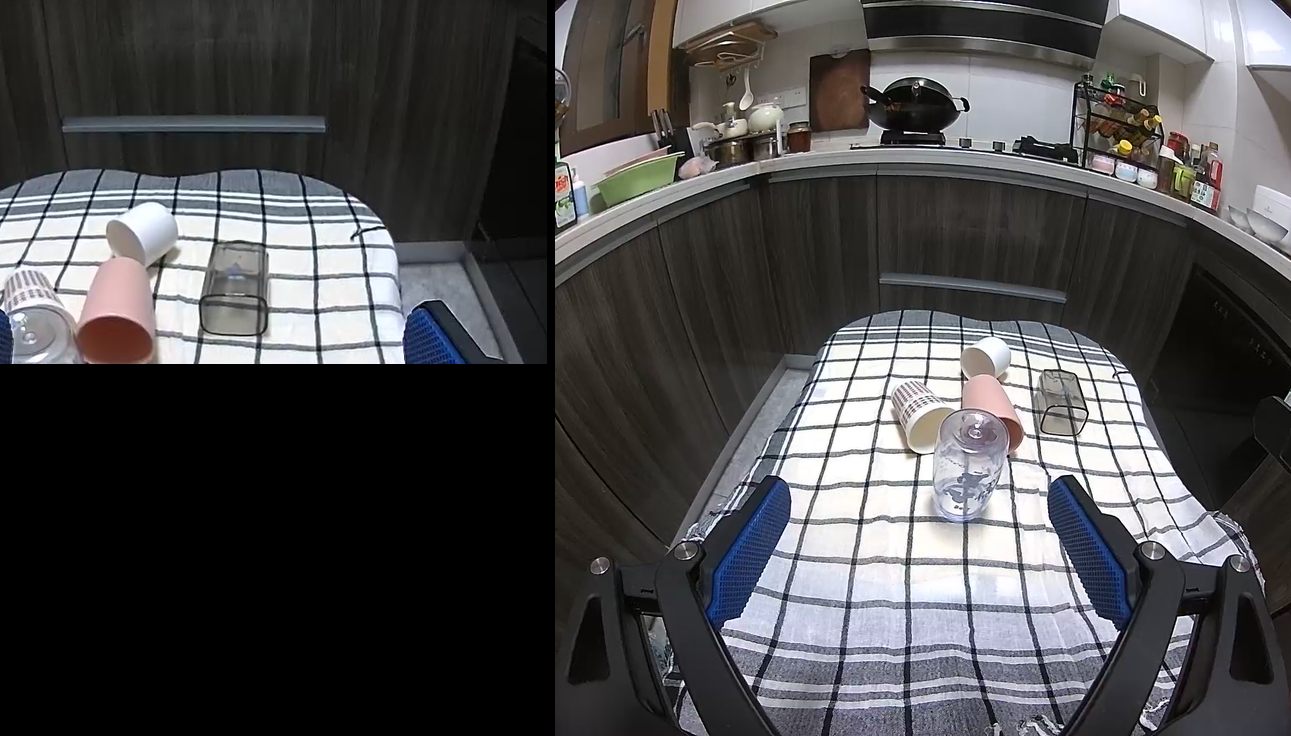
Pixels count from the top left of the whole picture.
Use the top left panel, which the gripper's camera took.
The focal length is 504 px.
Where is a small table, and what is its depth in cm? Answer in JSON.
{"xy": [364, 226], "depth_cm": 63.0}
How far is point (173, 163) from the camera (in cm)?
112.3
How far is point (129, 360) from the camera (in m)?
0.439
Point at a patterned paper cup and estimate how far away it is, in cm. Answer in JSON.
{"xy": [28, 289], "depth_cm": 45.6}
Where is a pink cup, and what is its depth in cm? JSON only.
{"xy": [118, 316], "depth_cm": 41.5}
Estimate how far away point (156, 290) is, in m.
0.546
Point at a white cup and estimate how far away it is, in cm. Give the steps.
Location: (143, 234)
Opposite edges: (113, 252), (174, 218)
Span in pixels = √((174 − 113)² + (252 − 218)²) = 70 px
Physical span ≈ 8.3 cm
Depth = focal length × physical span / span in pixels = 504 × 8.3 / 70 = 59.8 cm
